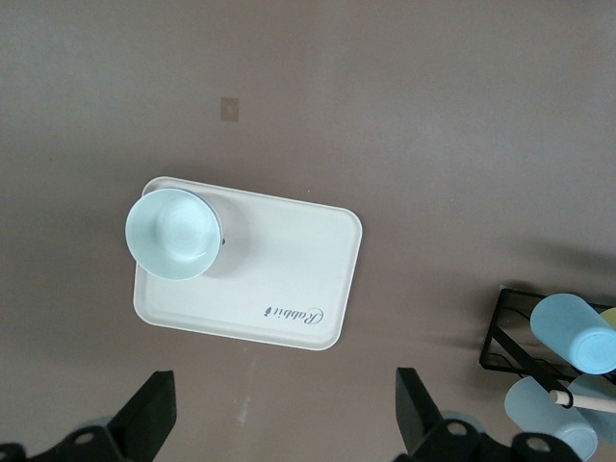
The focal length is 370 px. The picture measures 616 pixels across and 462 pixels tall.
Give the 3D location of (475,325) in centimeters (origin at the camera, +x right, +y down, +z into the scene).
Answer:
(25.3, 13.9, 57.0)

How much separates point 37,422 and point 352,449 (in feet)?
1.684

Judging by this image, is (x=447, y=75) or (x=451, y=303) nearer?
(x=447, y=75)

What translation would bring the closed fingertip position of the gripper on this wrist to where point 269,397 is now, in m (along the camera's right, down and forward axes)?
(-0.057, 0.197, 0.428)

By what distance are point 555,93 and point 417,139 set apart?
192mm

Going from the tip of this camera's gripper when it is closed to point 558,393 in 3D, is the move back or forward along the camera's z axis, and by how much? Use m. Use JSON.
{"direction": "forward", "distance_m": 0.235}

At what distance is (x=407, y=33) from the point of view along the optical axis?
1.554 feet

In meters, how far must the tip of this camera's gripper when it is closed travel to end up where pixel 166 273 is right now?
0.371

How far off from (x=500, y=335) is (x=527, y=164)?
24.8 cm

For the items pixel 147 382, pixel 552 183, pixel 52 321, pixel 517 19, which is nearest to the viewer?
pixel 147 382

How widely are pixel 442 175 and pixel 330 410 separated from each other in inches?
15.91

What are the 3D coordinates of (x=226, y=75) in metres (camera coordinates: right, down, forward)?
(-0.109, -0.207, 0.482)

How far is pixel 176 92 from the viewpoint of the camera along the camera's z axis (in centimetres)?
48.5

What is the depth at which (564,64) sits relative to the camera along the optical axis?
485 mm

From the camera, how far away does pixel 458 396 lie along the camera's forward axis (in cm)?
59.7

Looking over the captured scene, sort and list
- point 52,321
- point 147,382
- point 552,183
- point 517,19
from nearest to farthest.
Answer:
point 147,382 < point 517,19 < point 552,183 < point 52,321

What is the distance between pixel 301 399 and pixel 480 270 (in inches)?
13.47

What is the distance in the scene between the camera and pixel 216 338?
567 mm

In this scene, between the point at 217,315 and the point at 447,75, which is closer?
the point at 447,75

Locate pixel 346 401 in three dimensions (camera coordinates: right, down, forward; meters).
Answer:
(0.058, 0.268, 0.597)

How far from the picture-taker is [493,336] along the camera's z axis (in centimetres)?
55.9

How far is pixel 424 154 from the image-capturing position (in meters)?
0.509

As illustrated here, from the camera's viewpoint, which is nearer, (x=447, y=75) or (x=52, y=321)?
(x=447, y=75)

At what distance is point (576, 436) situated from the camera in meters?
0.418

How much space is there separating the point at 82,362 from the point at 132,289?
151mm

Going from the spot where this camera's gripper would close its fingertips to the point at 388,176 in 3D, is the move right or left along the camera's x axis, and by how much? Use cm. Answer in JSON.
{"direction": "right", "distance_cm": 11.7}

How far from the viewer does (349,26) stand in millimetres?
471
